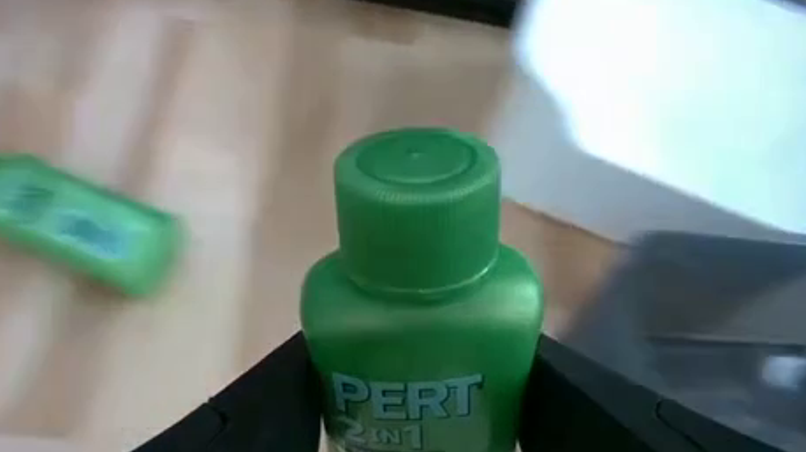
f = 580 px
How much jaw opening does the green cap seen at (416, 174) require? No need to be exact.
roughly 2 centimetres

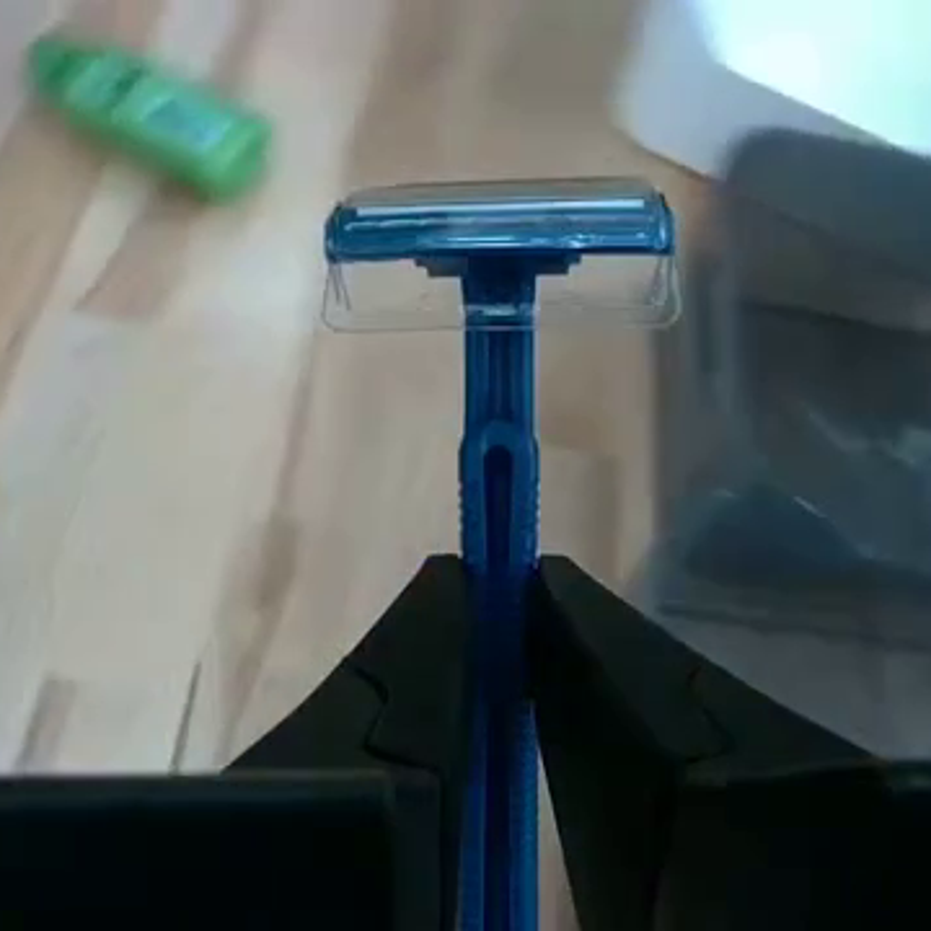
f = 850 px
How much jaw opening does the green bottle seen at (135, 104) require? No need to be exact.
roughly 3 centimetres

